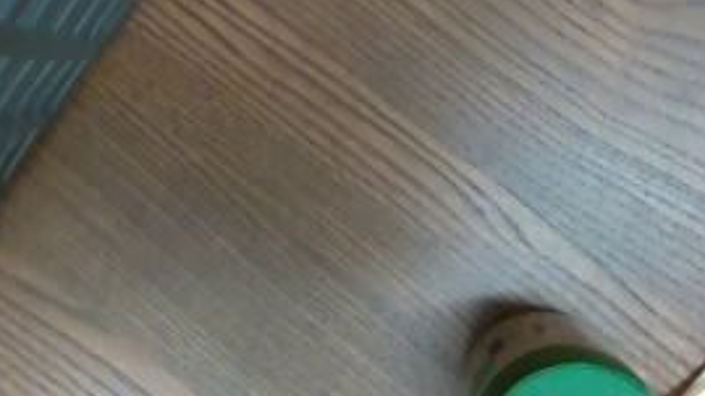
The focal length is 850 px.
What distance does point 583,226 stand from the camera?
38.6cm

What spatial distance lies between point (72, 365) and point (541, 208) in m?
0.232

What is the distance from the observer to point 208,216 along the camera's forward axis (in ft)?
1.290

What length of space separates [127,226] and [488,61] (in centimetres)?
18.2

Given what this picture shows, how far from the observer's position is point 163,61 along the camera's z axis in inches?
15.28

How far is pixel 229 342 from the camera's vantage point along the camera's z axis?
397 mm

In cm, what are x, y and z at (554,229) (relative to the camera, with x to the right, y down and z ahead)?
(8.8, 1.4, 38.6)

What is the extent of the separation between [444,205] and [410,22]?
8.3 cm

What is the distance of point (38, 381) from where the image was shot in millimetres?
404

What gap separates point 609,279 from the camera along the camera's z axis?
1.270 feet

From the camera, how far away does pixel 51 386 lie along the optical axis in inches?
15.90

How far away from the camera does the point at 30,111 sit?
0.320 meters

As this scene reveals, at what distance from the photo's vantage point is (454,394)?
1.295 ft

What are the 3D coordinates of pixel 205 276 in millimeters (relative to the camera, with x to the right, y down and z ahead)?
(-69, 37, 395)

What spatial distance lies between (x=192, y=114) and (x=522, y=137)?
0.149 m

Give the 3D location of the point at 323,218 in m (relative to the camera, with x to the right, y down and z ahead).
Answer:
(-0.014, 0.010, 0.391)

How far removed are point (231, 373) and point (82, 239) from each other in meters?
0.095

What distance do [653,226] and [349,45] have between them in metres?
0.155
